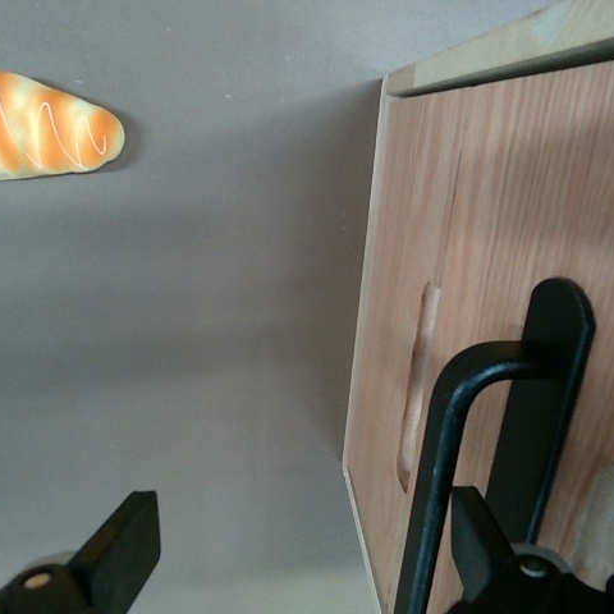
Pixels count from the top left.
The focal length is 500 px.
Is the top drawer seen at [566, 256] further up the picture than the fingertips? Yes.
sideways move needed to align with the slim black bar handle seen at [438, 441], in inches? 1.7 inches to the right, roughly.
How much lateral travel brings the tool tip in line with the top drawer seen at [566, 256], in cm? 7.9 centimetres to the right to line up with the top drawer seen at [566, 256].
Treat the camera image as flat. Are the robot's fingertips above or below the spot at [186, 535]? The robot's fingertips appear above the spot at [186, 535] in the camera image.
